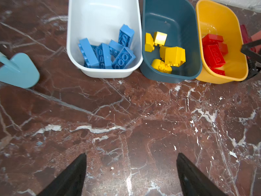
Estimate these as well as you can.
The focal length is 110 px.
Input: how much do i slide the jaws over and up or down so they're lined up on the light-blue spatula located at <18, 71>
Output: 25.3 centimeters left, then 2.6 centimeters up
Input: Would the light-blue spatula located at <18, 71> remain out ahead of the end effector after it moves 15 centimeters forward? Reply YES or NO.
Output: YES
